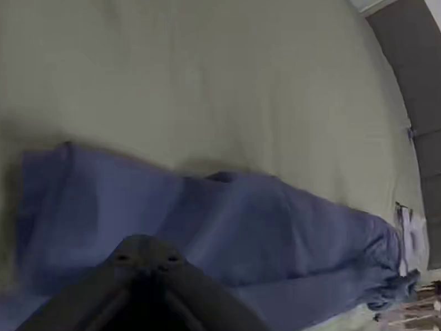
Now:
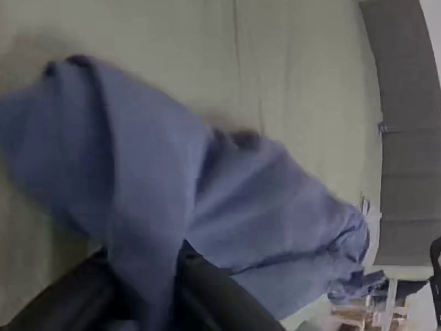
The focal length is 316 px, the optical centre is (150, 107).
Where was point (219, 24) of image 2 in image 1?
[195, 99]
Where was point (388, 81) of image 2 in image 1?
[410, 85]
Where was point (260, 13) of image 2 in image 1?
[236, 76]
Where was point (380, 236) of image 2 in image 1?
[429, 239]
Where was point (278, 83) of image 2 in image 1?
[264, 128]
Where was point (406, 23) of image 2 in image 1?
[414, 23]
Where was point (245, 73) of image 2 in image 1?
[226, 130]
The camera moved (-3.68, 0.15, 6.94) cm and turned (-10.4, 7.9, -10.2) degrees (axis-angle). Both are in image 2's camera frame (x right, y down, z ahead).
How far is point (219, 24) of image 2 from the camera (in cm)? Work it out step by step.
Same point in image 1: (195, 99)
Lens distortion: small
With the camera's turn undone = (195, 99) rotated by (10.4, -7.9, 10.2) degrees = (158, 46)
Disparity in x = 158 - 219 = -61 px
Pixels from centre = 158 - 150 = 8 px
Depth = (focal length · move right - pixels from centre · move ahead) / disparity = (316 · (-3.68) - 8 · 6.94) / (-61) = (-1162.88 - 55.52) / (-61) = -1218.4 / (-61) = 20.0 cm
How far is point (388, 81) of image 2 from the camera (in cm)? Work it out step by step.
Same point in image 1: (410, 85)
Lens distortion: too large to triangulate
Depth by eye ≈ 100.6 cm
